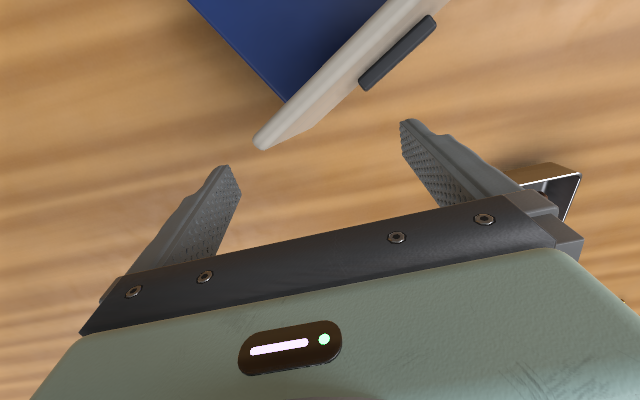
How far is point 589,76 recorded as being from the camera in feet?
0.887

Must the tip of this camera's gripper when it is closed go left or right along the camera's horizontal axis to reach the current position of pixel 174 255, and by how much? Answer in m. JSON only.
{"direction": "left", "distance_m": 0.054}

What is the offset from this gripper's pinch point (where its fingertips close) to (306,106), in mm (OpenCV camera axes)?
(-3, -11, -72)

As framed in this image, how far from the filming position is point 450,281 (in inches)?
2.11

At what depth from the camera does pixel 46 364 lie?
49.4cm

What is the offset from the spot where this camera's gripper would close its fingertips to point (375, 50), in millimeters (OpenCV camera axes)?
(26, -36, -68)

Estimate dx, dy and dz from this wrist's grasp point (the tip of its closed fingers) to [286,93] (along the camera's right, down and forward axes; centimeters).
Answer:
(-2.3, -5.7, 3.6)

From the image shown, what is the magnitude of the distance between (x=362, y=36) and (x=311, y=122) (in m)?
0.081

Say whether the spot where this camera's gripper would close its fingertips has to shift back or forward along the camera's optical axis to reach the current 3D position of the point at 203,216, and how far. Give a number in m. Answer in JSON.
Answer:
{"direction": "back", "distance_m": 0.045}

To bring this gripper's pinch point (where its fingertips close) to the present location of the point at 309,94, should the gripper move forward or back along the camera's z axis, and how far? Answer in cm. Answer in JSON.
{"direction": "back", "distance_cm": 7.4}

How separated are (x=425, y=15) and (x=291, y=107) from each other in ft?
0.314

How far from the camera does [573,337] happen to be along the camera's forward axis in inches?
1.60

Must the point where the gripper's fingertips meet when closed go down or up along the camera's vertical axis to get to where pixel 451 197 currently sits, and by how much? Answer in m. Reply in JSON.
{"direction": "down", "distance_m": 0.025}

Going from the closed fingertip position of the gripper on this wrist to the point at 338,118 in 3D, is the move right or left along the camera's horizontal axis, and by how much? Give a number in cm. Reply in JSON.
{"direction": "right", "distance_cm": 2.2}

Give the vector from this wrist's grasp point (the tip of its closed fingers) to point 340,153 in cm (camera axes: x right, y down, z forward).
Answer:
(2.5, -2.4, 12.1)

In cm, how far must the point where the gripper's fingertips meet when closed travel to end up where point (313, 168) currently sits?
13.0

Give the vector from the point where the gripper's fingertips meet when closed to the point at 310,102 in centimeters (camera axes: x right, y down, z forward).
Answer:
(-0.1, -1.3, -7.3)

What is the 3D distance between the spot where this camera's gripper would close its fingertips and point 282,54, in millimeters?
87

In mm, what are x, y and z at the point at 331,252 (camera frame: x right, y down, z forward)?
(3, 13, 70)

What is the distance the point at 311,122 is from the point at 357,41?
79 mm
